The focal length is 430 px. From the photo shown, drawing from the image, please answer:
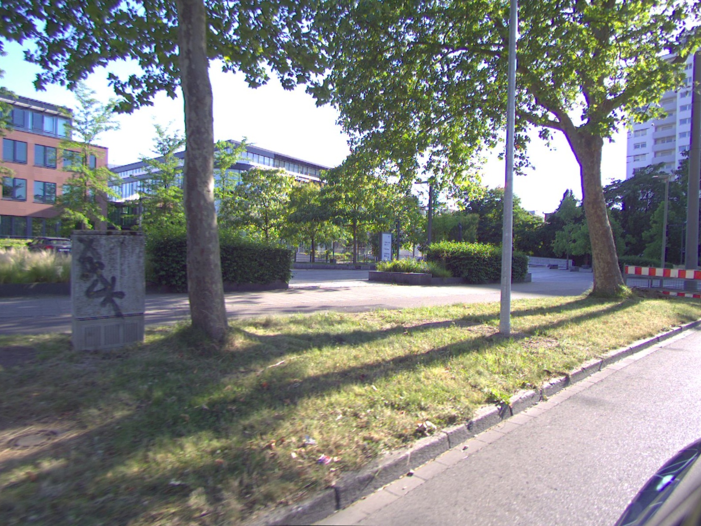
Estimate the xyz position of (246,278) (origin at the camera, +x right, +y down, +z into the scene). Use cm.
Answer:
(-309, 45, 1266)

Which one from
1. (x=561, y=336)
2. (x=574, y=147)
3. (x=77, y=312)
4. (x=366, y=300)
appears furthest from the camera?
(x=574, y=147)

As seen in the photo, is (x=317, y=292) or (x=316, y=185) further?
(x=316, y=185)

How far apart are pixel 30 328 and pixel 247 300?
468cm

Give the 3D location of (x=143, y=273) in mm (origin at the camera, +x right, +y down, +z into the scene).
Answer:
(-2528, 125, 5141)

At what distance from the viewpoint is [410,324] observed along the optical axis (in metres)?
7.43

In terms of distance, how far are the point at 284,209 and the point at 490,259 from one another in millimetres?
17262

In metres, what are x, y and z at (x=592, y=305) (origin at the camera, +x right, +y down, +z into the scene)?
(5.91, 1.00, 11.18)

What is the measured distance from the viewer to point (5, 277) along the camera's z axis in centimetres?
916

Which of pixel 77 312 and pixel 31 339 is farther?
pixel 31 339

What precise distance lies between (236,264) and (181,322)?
287 inches

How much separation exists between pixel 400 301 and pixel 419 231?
3111 cm

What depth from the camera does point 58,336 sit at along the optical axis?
527cm

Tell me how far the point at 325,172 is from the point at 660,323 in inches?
882

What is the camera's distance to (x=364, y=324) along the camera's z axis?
7.34m

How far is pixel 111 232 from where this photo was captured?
4898 mm

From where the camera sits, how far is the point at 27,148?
43.2 metres

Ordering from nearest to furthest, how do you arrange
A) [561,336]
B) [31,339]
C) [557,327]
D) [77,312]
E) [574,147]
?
[77,312]
[31,339]
[561,336]
[557,327]
[574,147]

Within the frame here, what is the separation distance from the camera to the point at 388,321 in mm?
7815

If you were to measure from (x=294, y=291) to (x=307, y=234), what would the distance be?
61.4ft

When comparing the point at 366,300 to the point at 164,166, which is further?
the point at 164,166

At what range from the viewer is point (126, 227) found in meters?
4.98

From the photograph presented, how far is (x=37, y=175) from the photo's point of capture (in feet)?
144
